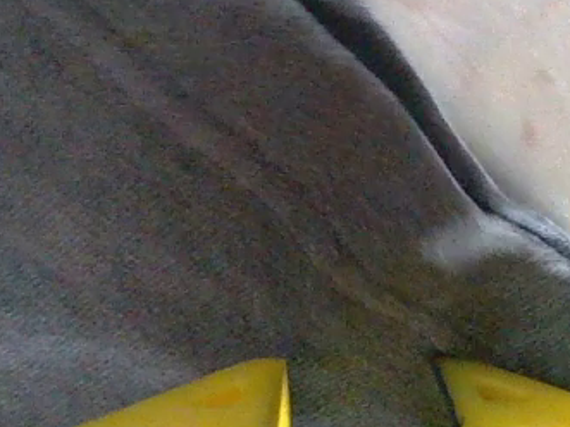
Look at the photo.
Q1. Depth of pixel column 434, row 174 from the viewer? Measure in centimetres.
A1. Looking through the camera, pixel column 434, row 174 is about 7.4 centimetres away.

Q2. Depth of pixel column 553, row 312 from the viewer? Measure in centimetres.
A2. Looking through the camera, pixel column 553, row 312 is about 7.7 centimetres away.

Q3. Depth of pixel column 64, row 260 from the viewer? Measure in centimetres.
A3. Looking through the camera, pixel column 64, row 260 is about 9.7 centimetres away.

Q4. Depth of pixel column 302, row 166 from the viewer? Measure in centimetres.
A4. Looking through the camera, pixel column 302, row 166 is about 8.0 centimetres away.

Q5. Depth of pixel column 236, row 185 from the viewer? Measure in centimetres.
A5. Looking through the camera, pixel column 236, row 185 is about 8.5 centimetres away.

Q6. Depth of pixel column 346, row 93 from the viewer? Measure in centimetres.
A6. Looking through the camera, pixel column 346, row 93 is about 7.2 centimetres away.

